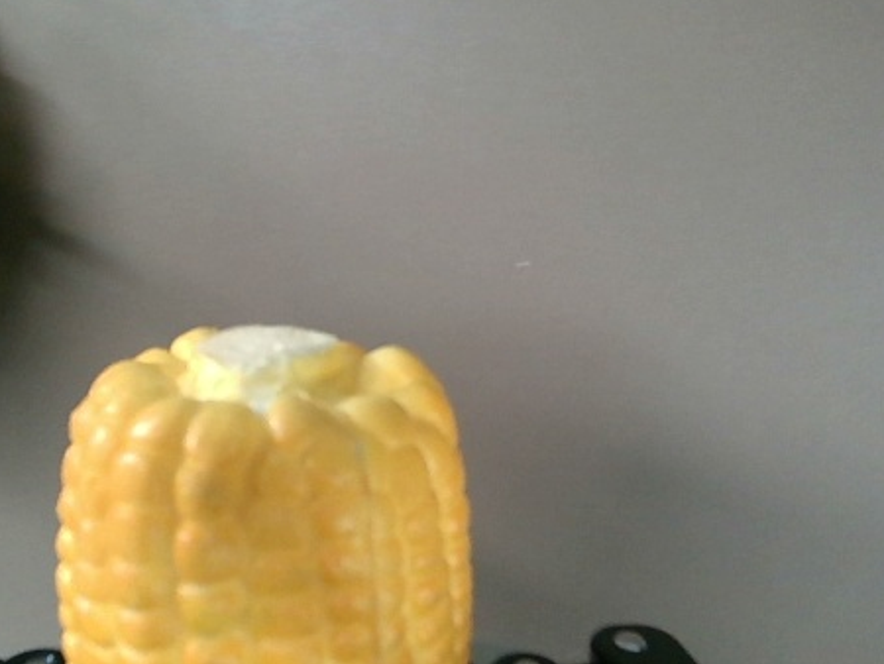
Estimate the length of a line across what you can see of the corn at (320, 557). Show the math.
Actual size ~ 4.8 cm
Endpoints: (59, 557), (468, 557)
Size in the image = 468 - 59 = 409 px
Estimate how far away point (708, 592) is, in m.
0.318
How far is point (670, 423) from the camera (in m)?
0.308
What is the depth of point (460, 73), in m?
0.296
